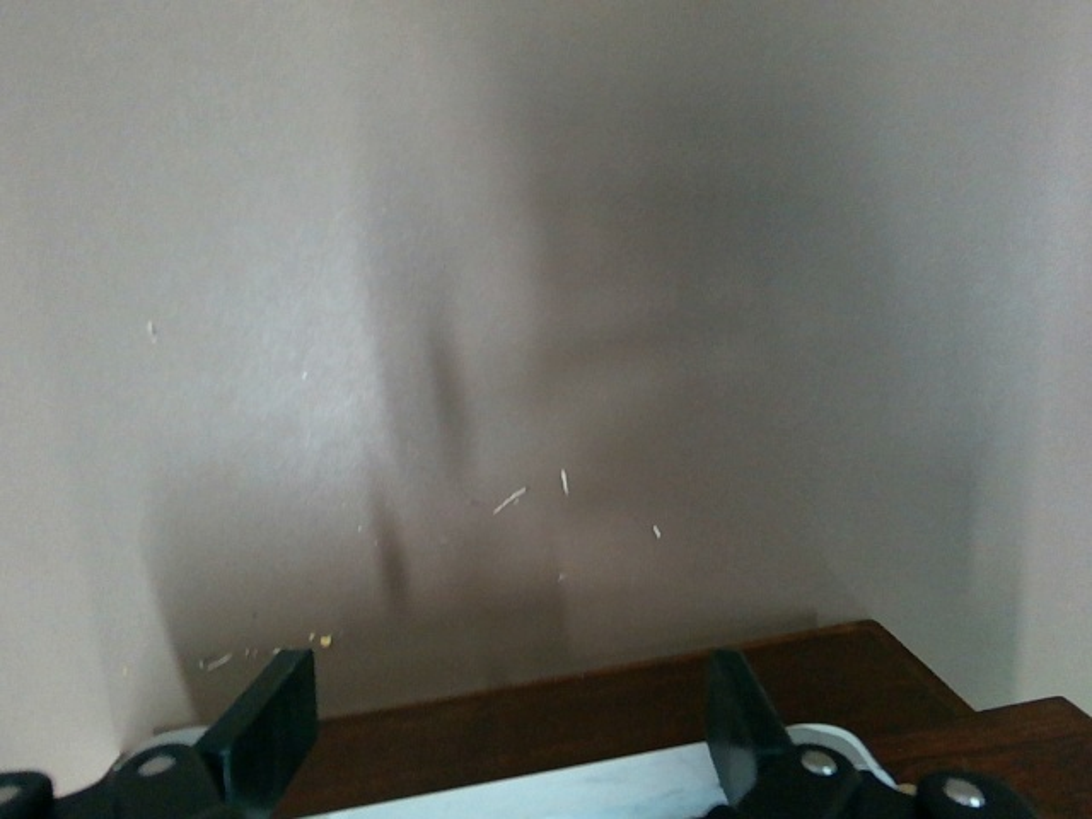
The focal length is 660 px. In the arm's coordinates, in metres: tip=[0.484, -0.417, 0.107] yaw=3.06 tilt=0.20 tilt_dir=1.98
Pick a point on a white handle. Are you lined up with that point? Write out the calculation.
White handle: at (563, 789)
Where the gripper would land: (498, 495)
Gap right in the picture ~ 0.016 m
Gap up in the picture ~ -0.076 m
Picture right, in the arm's axes = (cos(yaw), sin(yaw)) = (cos(3.06), sin(3.06)) = (-0.997, 0.082)
Picture up, in the arm's axes = (-sin(yaw), cos(yaw)) = (-0.082, -0.997)
Move = gap right * picture right + gap up * picture up = 0.016 * (-0.997, 0.082) + (-0.076) * (-0.082, -0.997) = (-0.010, 0.077) m
Target = tip + move = (0.484, -0.417) + (-0.010, 0.077) = (0.474, -0.340) m
Distance to move = sqrt((-0.010)**2 + 0.077**2) = 0.078 m
Lined up (within 0.02 m)? 0.078 >= 0.02, so no
